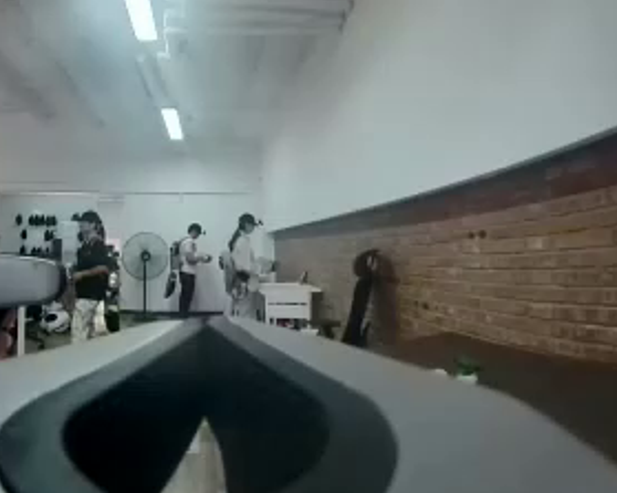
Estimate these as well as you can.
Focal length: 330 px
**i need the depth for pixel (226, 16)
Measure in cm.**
185.7cm

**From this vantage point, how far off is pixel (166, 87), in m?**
2.992m

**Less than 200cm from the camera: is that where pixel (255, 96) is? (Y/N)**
N

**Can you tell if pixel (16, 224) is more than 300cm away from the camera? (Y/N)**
Y

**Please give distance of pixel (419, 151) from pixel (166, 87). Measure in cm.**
272.5cm

